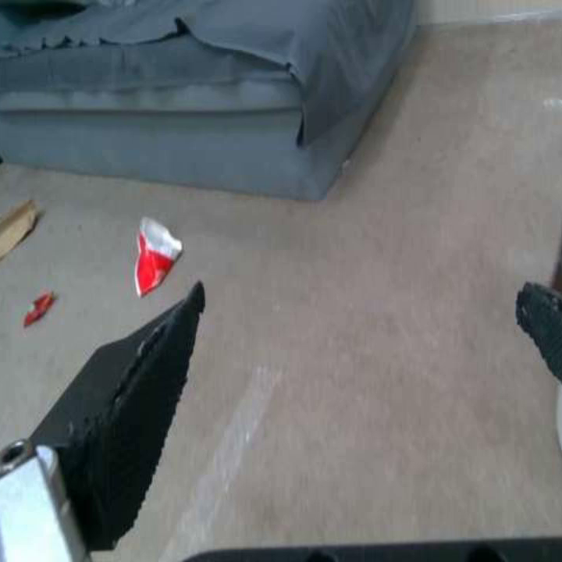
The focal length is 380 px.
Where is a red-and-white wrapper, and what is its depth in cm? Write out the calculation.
Position in the image: (153, 254)
Endpoints: (137, 256), (177, 259)
Span in pixels = √((177 - 137)² + (259 - 256)²) = 40 px
True span ≈ 8.9 cm
Depth = focal length · true span / span in pixels = 380 · 8.9 / 40 = 84.5 cm
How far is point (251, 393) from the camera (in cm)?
59.0
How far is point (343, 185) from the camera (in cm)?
88.1
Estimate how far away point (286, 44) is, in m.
0.64
